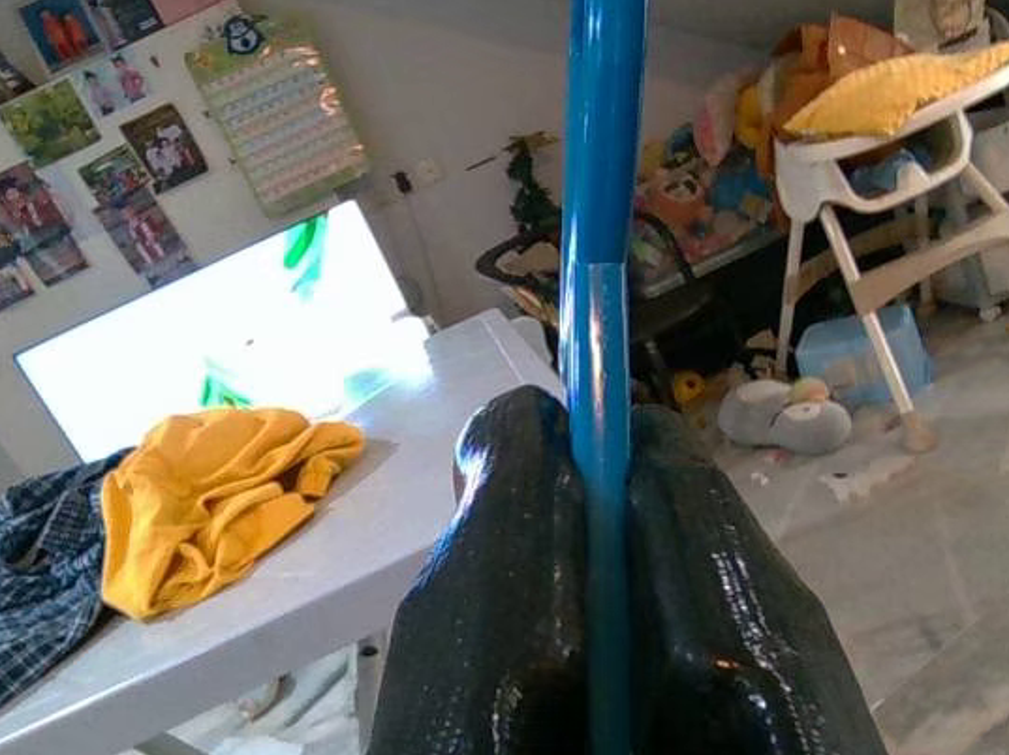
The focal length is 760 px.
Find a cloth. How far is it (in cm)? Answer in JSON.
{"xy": [220, 483], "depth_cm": 62.0}
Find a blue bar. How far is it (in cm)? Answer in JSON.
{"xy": [609, 6], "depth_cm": 8.6}
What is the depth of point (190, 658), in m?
0.488
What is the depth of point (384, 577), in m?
0.486
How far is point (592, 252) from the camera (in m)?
0.091
